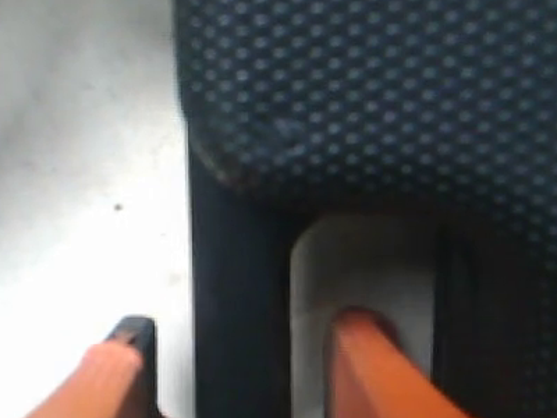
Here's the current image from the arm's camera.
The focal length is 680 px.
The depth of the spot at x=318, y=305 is 135 mm.
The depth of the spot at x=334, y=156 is 83 mm.
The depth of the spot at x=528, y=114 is 81 mm.
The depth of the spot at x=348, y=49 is 80 mm.
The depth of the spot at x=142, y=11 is 123 mm.
